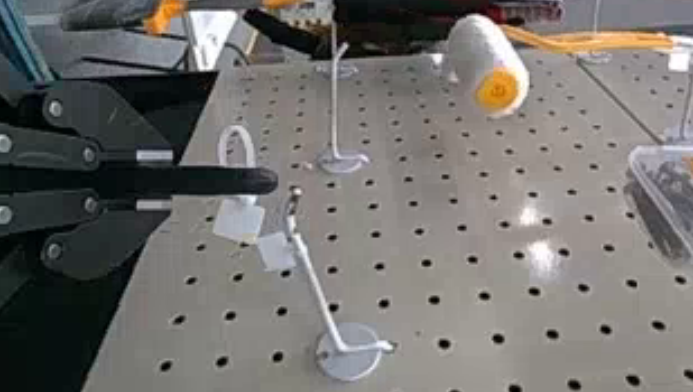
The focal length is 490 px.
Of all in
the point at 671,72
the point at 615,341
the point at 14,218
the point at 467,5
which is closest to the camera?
the point at 14,218

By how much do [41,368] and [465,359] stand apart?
225 mm

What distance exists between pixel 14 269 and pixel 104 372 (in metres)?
0.174

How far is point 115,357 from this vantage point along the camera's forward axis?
266 mm

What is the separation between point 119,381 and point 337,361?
0.111 meters

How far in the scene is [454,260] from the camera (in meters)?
0.302

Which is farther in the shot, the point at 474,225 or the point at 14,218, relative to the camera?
the point at 474,225

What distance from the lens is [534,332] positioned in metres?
0.257

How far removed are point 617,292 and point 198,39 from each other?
150.2 centimetres

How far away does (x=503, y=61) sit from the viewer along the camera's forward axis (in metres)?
0.296

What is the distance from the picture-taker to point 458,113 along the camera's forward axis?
447 millimetres

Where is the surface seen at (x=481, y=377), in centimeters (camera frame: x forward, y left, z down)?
(24.0, -6.6, 8.9)

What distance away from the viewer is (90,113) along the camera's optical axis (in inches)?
5.02

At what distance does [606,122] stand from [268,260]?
1.128 ft

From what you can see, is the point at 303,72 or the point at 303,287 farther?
the point at 303,72

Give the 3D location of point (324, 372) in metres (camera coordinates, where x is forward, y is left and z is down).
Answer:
(0.248, 0.011, 0.089)

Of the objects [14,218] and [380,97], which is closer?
[14,218]

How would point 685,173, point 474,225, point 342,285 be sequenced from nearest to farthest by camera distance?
point 685,173
point 342,285
point 474,225

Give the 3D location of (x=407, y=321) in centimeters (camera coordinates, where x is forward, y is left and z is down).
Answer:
(27.0, -3.3, 6.9)

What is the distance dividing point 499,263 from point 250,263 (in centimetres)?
15.6

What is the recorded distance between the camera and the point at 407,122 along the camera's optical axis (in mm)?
441

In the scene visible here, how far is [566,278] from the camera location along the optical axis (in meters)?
0.284

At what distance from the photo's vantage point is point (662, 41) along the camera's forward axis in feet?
1.081
